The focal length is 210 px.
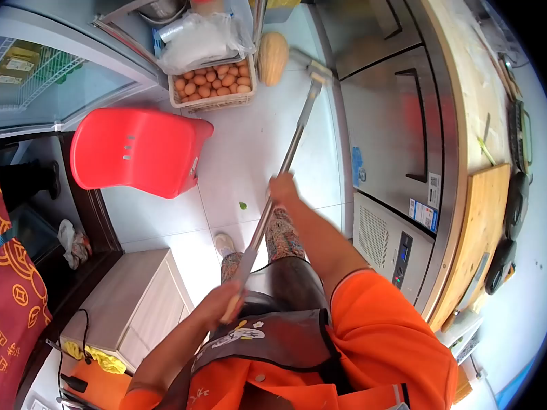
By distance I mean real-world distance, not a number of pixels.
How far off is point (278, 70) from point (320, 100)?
0.950ft

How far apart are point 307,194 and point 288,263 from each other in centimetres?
62.9

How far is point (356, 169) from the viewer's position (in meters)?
0.977

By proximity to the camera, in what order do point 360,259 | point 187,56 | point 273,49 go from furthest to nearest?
point 273,49 > point 187,56 > point 360,259

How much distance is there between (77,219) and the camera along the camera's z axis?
846 millimetres

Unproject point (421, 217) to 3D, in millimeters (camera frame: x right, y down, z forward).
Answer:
(484, 34, 556)

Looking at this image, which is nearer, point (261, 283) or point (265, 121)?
point (261, 283)

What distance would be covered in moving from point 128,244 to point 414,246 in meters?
1.525

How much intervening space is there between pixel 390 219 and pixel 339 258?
0.562 metres

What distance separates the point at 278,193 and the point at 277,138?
606mm

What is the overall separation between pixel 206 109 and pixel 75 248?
3.635 ft

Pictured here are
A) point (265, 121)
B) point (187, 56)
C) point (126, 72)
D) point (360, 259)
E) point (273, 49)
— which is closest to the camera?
point (360, 259)

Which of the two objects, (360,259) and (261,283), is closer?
(360,259)

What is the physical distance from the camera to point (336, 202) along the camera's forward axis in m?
1.211

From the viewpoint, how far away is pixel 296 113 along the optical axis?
993mm

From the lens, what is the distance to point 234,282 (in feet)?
1.373

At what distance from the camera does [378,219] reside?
0.850 metres

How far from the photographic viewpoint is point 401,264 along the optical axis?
68.0cm

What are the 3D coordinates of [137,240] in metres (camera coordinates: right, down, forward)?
(-0.856, 0.221, 1.115)

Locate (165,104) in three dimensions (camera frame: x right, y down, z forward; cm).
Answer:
(-51.9, -51.0, 85.6)

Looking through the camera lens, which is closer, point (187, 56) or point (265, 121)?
point (187, 56)

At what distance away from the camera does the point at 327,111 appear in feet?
3.442

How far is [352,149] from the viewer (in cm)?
96.2
